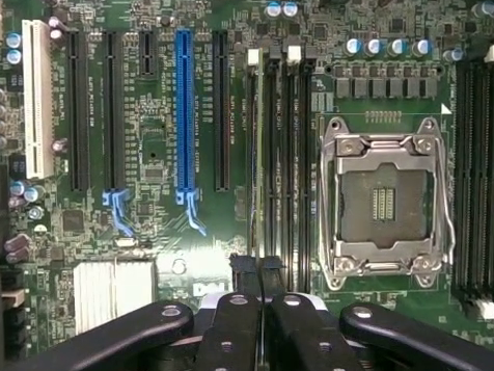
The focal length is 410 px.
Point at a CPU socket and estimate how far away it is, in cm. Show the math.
Location: (384, 199)
Edges: (383, 134), (387, 273)
Size in the image = √((387 − 383)² + (273 − 134)²) = 139 px
Real size ≈ 8.2 cm
Depth = focal length × real size ÷ size in the image = 410 × 8.2 ÷ 139 = 24.2 cm
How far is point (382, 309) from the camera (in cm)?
10.2
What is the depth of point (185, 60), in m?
0.226
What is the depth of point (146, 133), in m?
0.237
